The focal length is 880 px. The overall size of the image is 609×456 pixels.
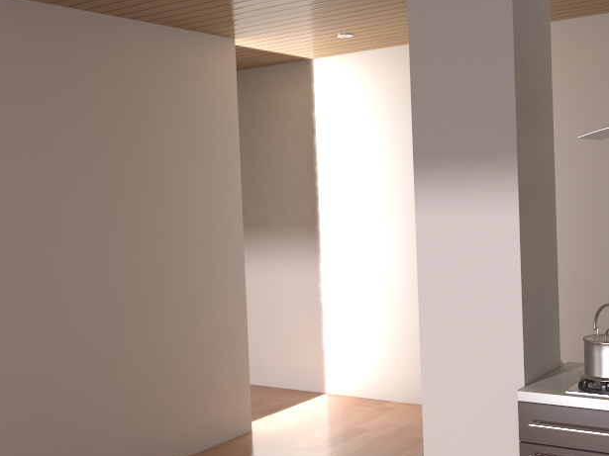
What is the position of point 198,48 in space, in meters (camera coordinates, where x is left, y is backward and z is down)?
(0.68, -5.64, -1.16)

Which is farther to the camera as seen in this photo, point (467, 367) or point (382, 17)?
point (382, 17)

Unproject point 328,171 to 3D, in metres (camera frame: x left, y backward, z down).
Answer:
(-0.19, -7.03, -0.45)

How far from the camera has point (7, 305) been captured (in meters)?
4.36

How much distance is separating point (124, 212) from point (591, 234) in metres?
3.07

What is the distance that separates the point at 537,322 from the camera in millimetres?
3302

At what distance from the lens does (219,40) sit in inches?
229

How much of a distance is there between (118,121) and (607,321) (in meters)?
3.41

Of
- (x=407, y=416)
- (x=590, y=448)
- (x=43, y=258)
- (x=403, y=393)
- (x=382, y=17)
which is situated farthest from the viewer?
(x=403, y=393)

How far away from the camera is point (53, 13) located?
464 cm

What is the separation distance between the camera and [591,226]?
594 centimetres

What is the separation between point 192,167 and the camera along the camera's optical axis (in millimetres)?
5578

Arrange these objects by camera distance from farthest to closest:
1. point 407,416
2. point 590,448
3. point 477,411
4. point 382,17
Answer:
point 407,416
point 382,17
point 477,411
point 590,448

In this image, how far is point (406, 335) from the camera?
6731mm

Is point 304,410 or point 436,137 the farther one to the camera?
point 304,410

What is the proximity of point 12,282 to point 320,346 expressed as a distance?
329 cm

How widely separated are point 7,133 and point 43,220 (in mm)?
496

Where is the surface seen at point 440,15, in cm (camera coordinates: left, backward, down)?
(-50, -328, -78)

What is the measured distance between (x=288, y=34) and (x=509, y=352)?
3321mm

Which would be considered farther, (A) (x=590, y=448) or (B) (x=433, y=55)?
(B) (x=433, y=55)

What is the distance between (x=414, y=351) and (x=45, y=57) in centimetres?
357

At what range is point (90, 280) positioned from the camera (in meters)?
4.83

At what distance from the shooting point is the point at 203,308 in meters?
5.65
